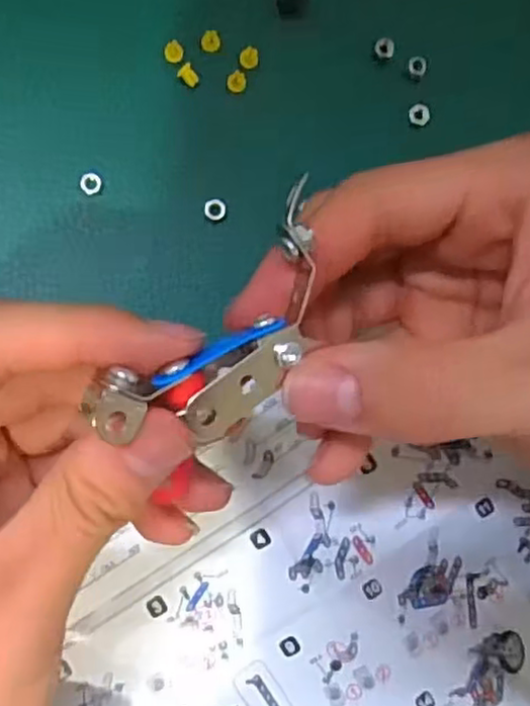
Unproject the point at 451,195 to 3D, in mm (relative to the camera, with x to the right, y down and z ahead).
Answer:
(44, -38, 170)

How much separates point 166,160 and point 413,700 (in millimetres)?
200

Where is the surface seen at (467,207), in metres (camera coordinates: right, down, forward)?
(0.048, -0.035, 0.171)

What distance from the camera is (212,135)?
242 mm

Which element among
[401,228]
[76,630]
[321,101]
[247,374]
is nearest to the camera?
[247,374]

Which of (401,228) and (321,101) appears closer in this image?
(401,228)

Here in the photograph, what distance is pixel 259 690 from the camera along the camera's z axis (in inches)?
9.07

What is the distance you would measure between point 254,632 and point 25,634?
0.330 ft

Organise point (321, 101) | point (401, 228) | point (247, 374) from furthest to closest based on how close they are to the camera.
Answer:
1. point (321, 101)
2. point (401, 228)
3. point (247, 374)

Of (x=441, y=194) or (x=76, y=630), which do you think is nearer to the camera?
(x=441, y=194)

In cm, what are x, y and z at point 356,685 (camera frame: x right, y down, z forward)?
(3.0, 11.0, 23.2)

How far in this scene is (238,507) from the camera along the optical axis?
0.232m

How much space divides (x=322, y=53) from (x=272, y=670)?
0.694ft

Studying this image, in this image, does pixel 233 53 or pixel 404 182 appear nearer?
pixel 404 182

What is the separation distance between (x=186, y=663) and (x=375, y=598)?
0.217 ft

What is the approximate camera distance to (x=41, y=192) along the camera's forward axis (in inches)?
9.16

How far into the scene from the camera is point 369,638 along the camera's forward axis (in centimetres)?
23.4

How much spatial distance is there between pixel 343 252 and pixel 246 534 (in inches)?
4.22

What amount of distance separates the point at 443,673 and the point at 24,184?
21.7 cm

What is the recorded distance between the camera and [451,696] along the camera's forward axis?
0.783ft

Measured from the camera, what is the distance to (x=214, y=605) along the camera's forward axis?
229 mm

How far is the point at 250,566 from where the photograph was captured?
9.08 inches

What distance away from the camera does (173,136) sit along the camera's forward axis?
0.787ft
